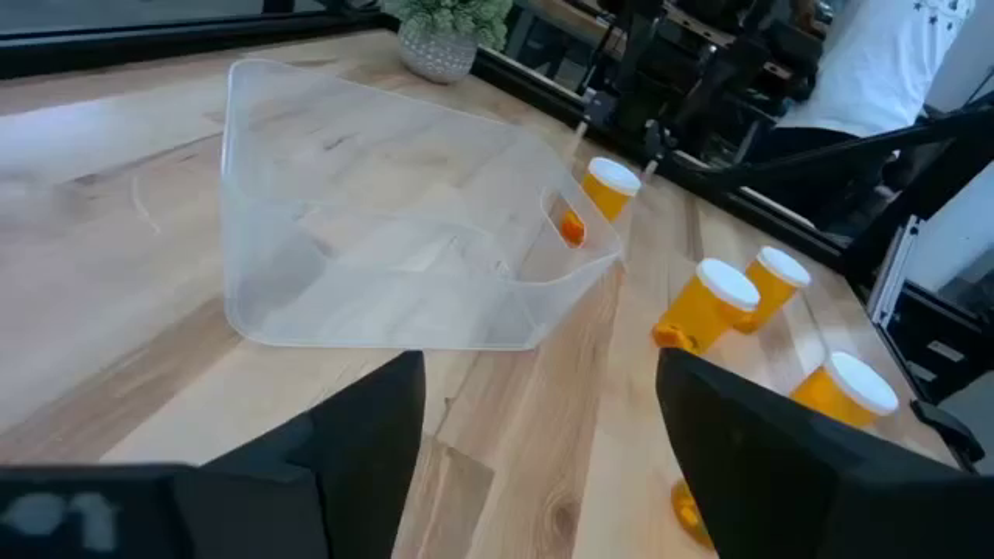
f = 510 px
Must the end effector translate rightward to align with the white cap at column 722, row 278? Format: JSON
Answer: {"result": true}
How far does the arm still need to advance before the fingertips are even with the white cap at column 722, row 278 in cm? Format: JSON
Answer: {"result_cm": 22.1}
